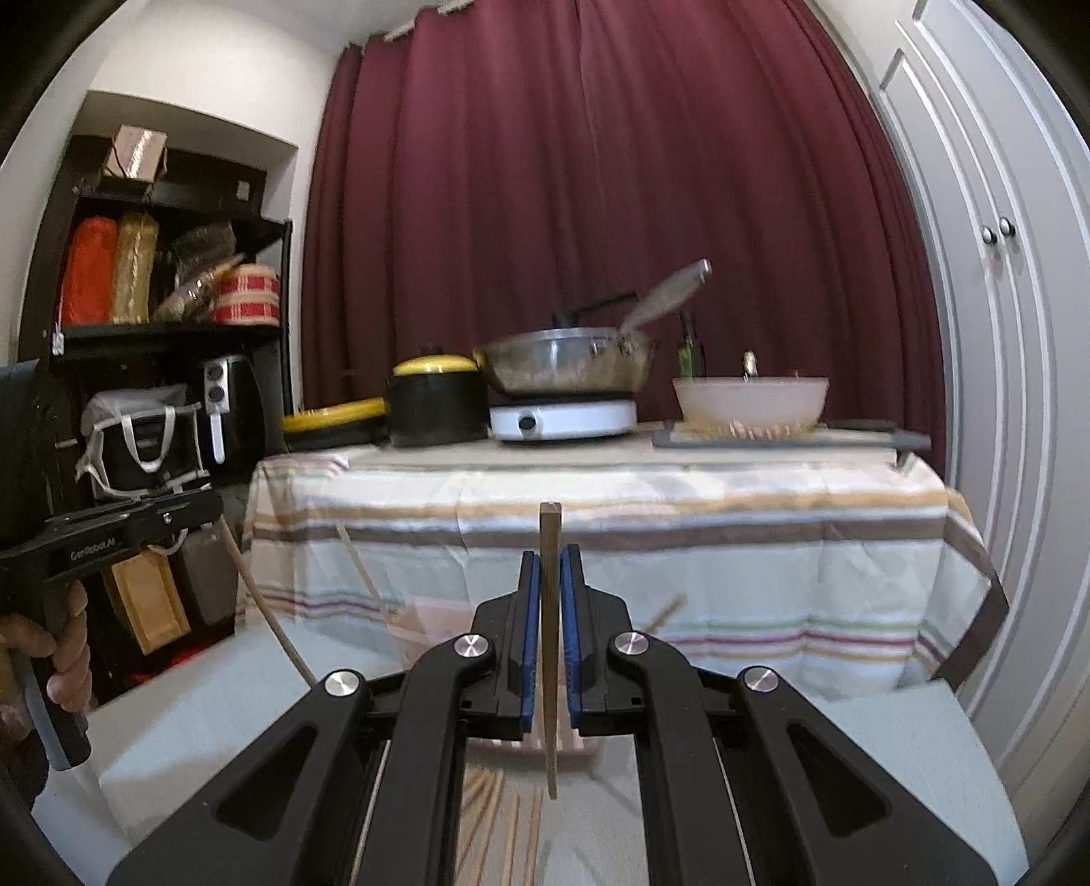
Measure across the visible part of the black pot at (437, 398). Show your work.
Actual size ≈ 20.1 cm
Edges: (387, 404), (487, 396)
Apparent size = sqrt((487 - 387)^2 + (404 - 396)^2) = 100 px
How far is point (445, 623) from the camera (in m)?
0.377
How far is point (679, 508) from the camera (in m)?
0.447
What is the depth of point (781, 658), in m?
0.417
